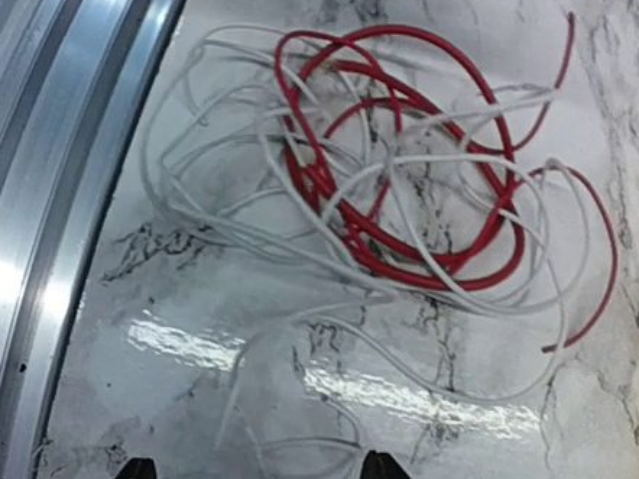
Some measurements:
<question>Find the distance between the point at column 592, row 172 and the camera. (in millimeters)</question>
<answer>164 mm.</answer>
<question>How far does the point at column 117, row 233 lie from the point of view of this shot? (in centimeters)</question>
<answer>14.5 cm.</answer>
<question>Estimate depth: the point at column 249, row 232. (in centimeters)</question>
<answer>14.9 cm.</answer>
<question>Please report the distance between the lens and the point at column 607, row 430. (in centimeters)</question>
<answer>14.7 cm.</answer>
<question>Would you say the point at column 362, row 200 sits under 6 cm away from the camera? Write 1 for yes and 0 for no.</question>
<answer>0</answer>
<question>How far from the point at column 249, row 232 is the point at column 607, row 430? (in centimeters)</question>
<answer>14.1 cm.</answer>
